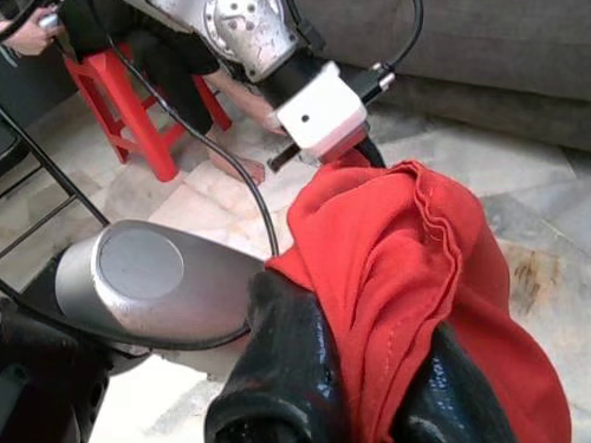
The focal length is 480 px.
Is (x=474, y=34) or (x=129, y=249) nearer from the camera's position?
(x=129, y=249)

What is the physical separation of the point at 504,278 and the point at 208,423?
95 mm

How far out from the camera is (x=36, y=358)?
24.4cm

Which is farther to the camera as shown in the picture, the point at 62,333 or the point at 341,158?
the point at 341,158

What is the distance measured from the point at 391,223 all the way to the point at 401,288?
1.6 cm

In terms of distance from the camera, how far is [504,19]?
91.2 cm

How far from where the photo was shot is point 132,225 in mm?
318

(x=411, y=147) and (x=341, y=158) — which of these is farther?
(x=411, y=147)

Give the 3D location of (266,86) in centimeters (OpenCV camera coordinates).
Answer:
(-2.0, -9.3, 33.5)

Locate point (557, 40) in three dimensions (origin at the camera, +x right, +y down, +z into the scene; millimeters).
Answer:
(460, -318, 862)

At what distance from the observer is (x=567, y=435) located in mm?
125

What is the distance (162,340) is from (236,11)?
221 millimetres

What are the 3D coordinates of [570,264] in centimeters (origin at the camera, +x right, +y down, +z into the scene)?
(52.6, 8.2, 92.3)

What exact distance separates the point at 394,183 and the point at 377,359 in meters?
0.034

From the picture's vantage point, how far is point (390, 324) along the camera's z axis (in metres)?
0.063

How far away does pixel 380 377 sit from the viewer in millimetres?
59

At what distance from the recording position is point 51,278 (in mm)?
305

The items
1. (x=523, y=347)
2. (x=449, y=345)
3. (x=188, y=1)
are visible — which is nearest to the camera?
(x=449, y=345)

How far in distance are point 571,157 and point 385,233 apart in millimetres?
1173

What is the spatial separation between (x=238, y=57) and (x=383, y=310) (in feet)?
0.993

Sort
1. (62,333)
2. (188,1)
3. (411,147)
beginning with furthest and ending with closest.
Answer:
(411,147) > (188,1) > (62,333)

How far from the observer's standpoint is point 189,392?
3.399 ft

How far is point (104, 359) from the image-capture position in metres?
0.295
